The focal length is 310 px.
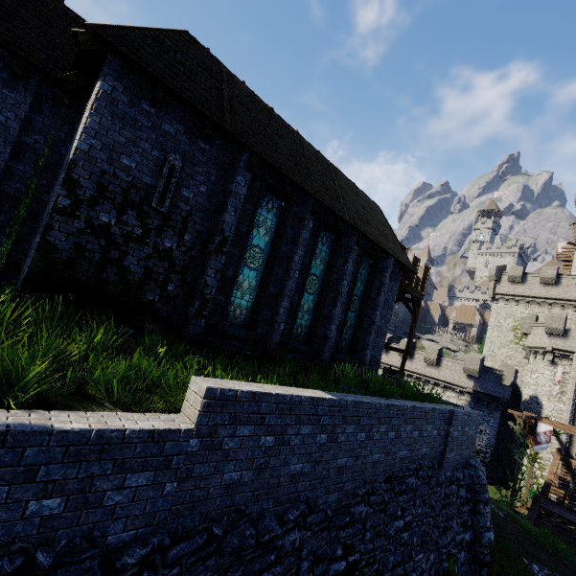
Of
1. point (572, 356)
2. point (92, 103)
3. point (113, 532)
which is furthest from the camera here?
point (572, 356)

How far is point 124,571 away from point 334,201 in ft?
38.9

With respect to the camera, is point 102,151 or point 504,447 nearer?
point 102,151

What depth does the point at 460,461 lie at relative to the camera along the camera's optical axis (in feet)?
39.1

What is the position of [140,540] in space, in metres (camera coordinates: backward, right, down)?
(-3.92, -1.93, 3.30)

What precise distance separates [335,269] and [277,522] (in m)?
9.17

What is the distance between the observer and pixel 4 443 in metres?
2.95

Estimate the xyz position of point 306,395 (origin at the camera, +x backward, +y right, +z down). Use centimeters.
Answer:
(-586, 34, 206)

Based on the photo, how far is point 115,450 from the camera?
3638mm

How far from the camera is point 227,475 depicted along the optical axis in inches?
188

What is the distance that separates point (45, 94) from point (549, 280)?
146 ft

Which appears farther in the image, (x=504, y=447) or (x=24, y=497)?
(x=504, y=447)

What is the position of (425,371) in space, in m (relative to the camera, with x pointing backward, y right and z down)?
(-34.02, 15.09, 9.21)

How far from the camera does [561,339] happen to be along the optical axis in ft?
98.8

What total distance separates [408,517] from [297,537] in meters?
4.87

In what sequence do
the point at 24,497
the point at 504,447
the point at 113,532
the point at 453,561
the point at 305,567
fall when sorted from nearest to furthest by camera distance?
the point at 24,497, the point at 113,532, the point at 305,567, the point at 453,561, the point at 504,447

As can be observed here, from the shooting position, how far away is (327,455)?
6431mm

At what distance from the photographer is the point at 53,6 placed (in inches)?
378

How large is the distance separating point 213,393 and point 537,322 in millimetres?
39468

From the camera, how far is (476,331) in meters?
73.4

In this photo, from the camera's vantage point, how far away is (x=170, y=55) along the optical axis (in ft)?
27.2

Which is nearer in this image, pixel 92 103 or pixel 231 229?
pixel 92 103

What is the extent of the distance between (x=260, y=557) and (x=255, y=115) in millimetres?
11911
